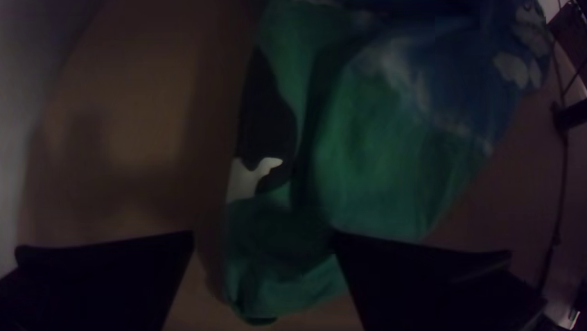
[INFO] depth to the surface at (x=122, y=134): 20 cm.
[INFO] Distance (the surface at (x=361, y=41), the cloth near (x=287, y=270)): 14 cm.
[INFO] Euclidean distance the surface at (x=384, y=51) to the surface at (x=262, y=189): 11 cm.
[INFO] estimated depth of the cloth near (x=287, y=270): 12 cm.
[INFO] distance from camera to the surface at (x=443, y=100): 15 cm.
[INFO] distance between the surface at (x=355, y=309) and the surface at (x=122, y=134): 28 cm.
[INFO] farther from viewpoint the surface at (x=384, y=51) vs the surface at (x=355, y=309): The surface at (x=355, y=309).
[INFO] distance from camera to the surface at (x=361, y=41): 14 cm.
